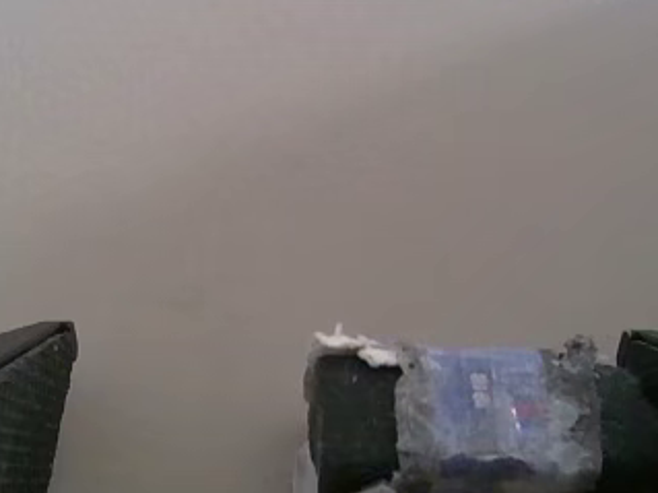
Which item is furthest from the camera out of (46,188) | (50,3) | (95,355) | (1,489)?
(50,3)

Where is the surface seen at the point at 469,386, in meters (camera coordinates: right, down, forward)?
(0.015, 0.015, 0.085)

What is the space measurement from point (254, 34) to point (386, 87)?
3.0cm

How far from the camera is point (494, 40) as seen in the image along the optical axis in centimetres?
15.7

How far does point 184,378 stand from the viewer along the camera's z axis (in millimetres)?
103

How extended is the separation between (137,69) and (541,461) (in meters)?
0.11

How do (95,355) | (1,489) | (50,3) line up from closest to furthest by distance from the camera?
(1,489)
(95,355)
(50,3)

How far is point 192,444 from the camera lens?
0.10 m

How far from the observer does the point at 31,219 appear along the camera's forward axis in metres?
0.13

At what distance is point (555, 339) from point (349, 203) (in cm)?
3.8

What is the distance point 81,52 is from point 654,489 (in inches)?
4.96

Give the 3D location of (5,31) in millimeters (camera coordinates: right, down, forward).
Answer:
(-65, -43, 163)

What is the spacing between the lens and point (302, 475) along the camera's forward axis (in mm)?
91

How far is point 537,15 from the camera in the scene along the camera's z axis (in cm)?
16.1

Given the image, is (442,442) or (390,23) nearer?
(442,442)

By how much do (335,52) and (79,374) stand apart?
0.264 ft

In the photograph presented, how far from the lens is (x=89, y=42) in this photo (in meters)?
0.16

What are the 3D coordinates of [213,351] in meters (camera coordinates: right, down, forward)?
(-0.015, 0.014, 0.106)

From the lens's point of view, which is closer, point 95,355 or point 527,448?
point 527,448

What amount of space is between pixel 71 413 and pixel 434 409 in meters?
0.05

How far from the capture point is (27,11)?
6.58 inches

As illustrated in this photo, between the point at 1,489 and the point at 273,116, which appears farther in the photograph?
the point at 273,116

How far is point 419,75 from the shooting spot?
0.15 metres
